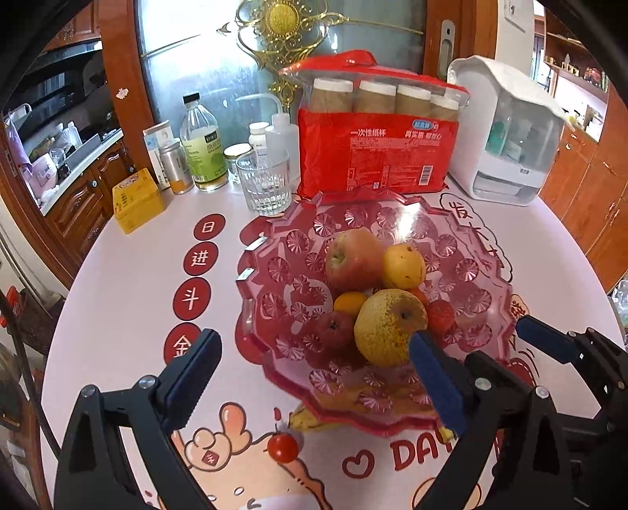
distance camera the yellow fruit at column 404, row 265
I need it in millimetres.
About 238 mm.
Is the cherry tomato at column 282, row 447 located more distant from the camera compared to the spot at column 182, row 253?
No.
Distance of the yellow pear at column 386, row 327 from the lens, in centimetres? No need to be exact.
About 18 cm.
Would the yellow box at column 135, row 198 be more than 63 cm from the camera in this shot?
No.
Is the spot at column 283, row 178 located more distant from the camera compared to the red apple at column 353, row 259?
Yes.
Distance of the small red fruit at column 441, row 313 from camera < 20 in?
Yes.
